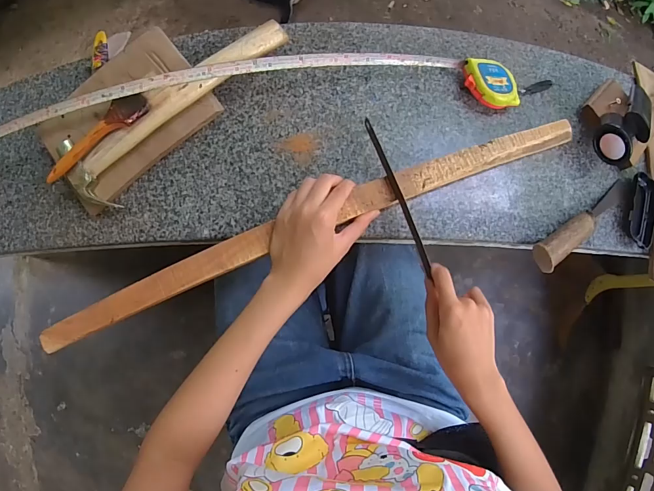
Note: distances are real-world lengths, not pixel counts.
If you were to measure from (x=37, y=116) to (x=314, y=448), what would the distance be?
51.6cm

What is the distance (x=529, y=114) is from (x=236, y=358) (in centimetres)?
48.8

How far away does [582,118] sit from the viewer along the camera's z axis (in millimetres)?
472

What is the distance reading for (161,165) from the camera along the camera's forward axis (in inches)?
18.66

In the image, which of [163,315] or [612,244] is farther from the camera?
[163,315]

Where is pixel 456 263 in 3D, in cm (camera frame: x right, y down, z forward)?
(36.1, 4.3, 108.1)

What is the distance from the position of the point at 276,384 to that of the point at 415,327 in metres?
0.198

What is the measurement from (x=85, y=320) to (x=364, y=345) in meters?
0.364

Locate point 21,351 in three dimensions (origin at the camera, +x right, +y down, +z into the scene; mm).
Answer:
(-1019, 321, 1026)

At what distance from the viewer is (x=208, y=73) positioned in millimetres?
427

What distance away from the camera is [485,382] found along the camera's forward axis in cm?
36.2

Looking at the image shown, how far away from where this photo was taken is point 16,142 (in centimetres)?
47.8

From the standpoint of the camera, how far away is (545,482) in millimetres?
336

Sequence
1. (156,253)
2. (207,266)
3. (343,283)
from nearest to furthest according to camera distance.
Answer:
(207,266) → (343,283) → (156,253)

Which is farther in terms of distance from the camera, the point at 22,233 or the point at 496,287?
the point at 496,287

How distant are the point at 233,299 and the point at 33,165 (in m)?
0.373

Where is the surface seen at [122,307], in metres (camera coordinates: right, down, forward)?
(-0.243, 0.068, 0.431)

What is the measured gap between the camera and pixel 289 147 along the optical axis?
47.5 centimetres

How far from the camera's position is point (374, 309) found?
52.8cm

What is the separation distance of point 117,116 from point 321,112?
0.244m

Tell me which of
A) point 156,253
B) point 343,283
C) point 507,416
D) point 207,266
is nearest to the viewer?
point 507,416

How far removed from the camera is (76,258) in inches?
40.65

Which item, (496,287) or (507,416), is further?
(496,287)
